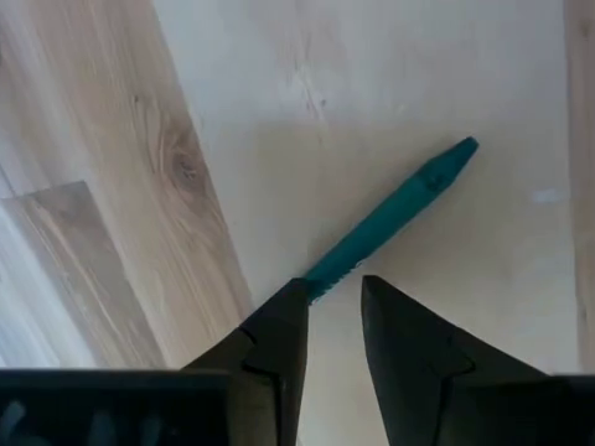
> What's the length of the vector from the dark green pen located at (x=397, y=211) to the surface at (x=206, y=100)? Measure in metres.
~0.058 metres.
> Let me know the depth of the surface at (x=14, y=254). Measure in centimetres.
~14.8 centimetres.
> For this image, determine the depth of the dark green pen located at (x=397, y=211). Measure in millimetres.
~103 millimetres.
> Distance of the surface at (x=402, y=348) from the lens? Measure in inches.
~2.9 inches.
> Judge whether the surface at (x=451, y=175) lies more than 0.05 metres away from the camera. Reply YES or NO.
YES.
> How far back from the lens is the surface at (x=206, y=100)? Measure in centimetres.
~10.6 centimetres.
